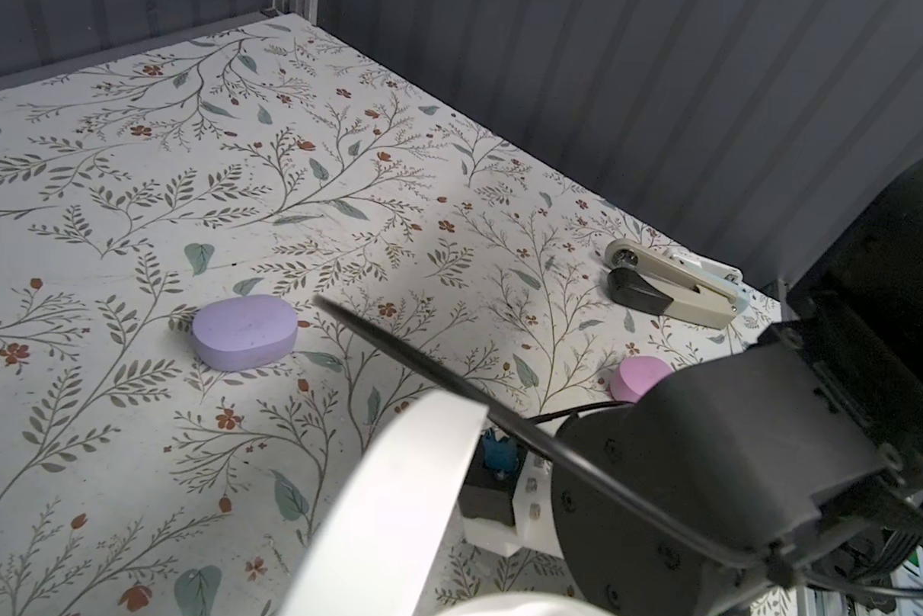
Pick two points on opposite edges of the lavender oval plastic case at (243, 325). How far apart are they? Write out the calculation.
Actual size ≈ 4.4 cm
Edge pixels: (238, 298), (252, 367)
Apparent size = √((252 - 238)² + (367 - 298)²) = 70 px
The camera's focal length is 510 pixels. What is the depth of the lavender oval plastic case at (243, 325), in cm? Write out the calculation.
Distance from the camera = focal length × actual size / apparent size = 510 × 4.4 / 70 = 32.1 cm
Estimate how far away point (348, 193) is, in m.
0.47
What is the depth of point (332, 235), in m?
0.43
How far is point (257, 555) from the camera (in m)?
0.27
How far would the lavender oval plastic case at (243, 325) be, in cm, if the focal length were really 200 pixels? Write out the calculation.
Distance from the camera = focal length × actual size / apparent size = 200 × 4.4 / 70 = 12.6 cm
